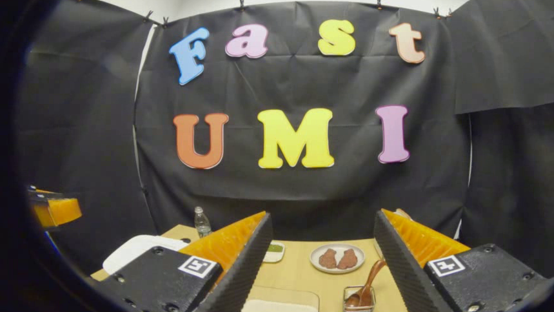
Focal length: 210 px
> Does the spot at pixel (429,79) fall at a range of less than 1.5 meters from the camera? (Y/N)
Y
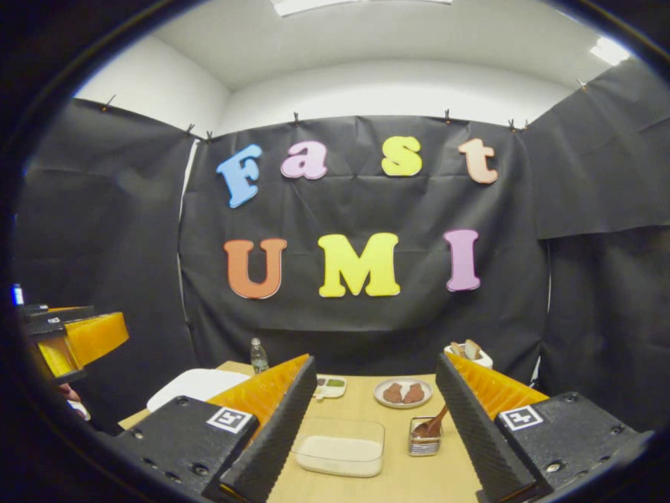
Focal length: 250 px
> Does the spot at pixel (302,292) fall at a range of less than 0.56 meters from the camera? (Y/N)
N
